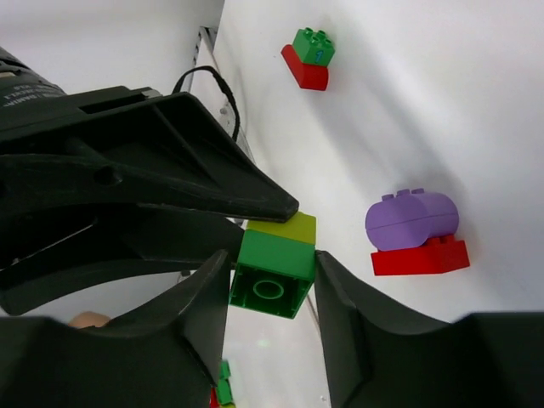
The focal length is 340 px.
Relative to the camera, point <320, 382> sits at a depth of 15.8 inches.
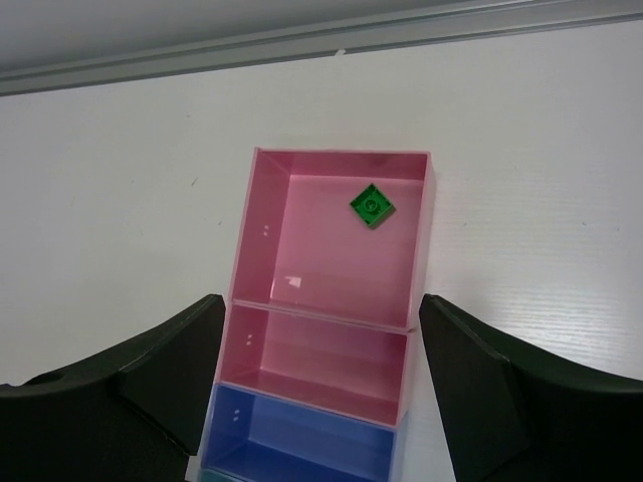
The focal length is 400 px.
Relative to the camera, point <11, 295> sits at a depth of 22.3 inches.
